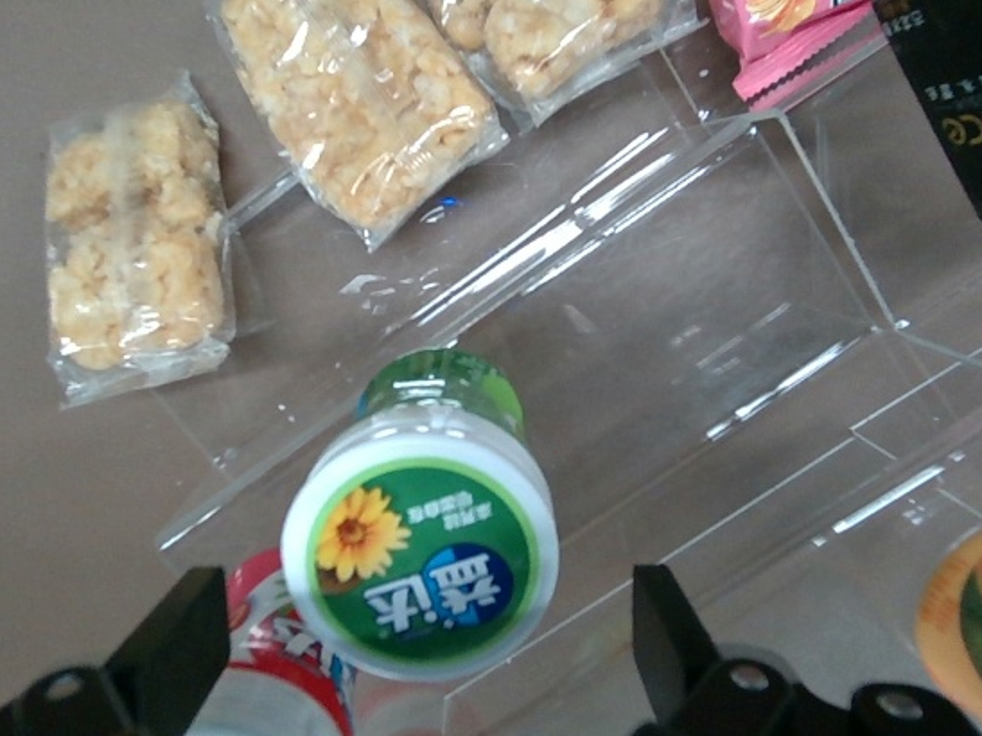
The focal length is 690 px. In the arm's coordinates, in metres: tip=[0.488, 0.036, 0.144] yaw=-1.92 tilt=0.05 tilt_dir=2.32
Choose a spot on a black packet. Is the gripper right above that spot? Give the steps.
Black packet: at (964, 15)
Spot straight below the gripper: (436, 572)
Gap right in the image ≈ 0.124 m
Gap up in the image ≈ 0.123 m
Image right, in the arm's axes = (cos(yaw), sin(yaw)) = (cos(-1.92), sin(-1.92)) = (-0.342, -0.940)
Image up, in the arm's axes = (-sin(yaw), cos(yaw)) = (0.940, -0.342)
Move = gap right × image right + gap up × image up = 0.124 × (-0.342, -0.940) + 0.123 × (0.940, -0.342) = (0.073, -0.159) m
New position = tip + move = (0.488, 0.036) + (0.073, -0.159) = (0.561, -0.123) m
Length of the move = √(0.073² + (-0.159)²) = 0.175 m
Lined up (within 0.02 m)? 0.175 ≥ 0.02, so no
